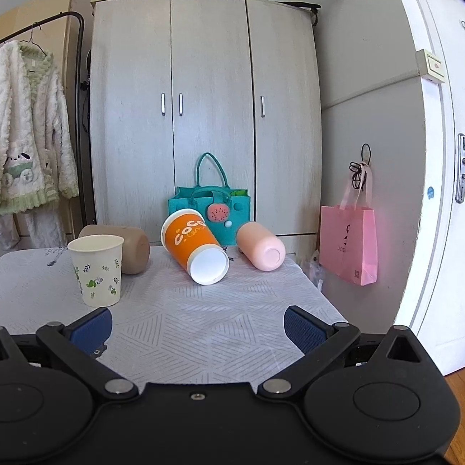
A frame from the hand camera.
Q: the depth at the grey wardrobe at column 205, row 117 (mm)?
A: 1015 millimeters
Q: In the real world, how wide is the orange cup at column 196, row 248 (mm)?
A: 68 millimeters
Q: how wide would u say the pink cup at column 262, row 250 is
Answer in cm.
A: 5.6 centimeters
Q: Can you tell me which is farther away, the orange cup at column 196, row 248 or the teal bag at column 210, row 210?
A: the teal bag
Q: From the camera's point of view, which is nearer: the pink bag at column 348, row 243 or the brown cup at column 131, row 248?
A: the brown cup
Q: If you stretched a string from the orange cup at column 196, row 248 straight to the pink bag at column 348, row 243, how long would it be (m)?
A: 0.738 meters
